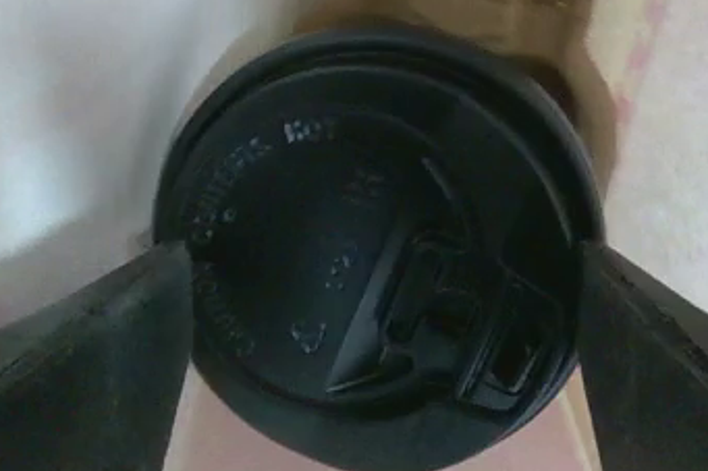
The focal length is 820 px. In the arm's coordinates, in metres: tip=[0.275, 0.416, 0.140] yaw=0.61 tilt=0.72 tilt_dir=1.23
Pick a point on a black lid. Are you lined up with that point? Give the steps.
Black lid: pixel (380, 202)
Going straight down, the gripper lands at: (379, 262)
Error right in the picture ~ -0.005 m
Error up in the picture ~ 0.018 m
Picture right, in the arm's axes = (cos(yaw), sin(yaw)) = (cos(0.61), sin(0.61)) = (0.820, 0.573)
Picture up, in the arm's axes = (-sin(yaw), cos(yaw)) = (-0.573, 0.820)
Move = error right * picture right + error up * picture up = -0.005 * (0.820, 0.573) + 0.018 * (-0.573, 0.820) = (-0.014, 0.012) m
Target = tip + move = (0.275, 0.416) + (-0.014, 0.012) = (0.261, 0.428) m
Length of the move = sqrt((-0.014)**2 + 0.012**2) = 0.018 m
Lined up (within 0.02 m)? 0.018 < 0.02, so yes
